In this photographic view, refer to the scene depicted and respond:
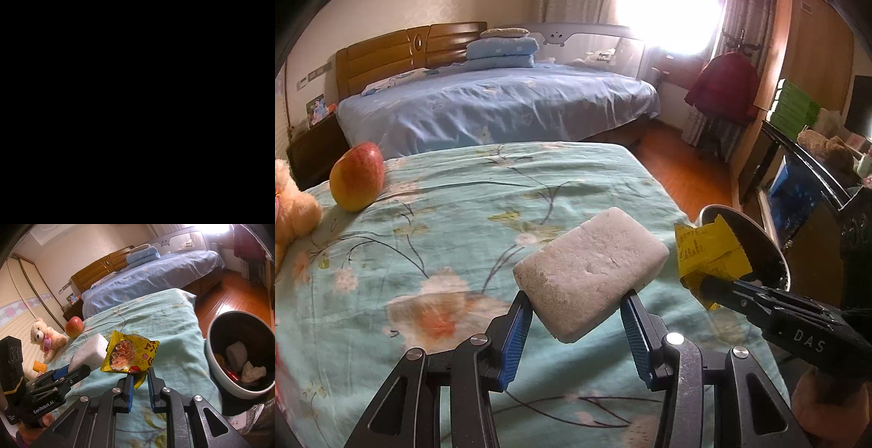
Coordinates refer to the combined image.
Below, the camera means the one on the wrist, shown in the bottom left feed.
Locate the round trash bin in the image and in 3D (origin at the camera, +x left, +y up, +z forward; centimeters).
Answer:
(221, 374), at (-12.2, -4.7, 11.6)

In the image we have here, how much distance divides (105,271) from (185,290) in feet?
6.799

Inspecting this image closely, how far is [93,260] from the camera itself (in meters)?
1.737

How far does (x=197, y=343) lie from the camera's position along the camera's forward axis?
0.492ft

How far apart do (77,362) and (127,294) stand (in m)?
0.490

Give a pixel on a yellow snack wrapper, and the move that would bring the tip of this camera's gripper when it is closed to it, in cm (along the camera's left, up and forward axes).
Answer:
[130, 356], offset (0.9, 2.3, -2.8)

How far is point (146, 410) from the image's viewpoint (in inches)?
4.69

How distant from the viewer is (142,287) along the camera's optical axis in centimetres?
54.9

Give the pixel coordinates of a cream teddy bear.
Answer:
(45, 337)

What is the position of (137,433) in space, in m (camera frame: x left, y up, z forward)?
(0.002, -0.117, 0.099)

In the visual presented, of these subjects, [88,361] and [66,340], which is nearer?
[88,361]

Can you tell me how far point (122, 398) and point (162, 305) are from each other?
0.256 meters

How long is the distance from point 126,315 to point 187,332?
0.199 meters

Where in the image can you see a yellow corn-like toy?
[40,366]

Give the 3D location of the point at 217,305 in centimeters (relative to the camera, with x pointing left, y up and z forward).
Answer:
(-80.3, 38.4, 82.4)

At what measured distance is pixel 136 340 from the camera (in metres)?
0.111

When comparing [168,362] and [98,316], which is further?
[98,316]

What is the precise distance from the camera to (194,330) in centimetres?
17.3

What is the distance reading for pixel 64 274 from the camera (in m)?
1.571

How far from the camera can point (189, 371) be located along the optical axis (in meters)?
0.128

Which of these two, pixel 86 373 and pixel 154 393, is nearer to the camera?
pixel 154 393
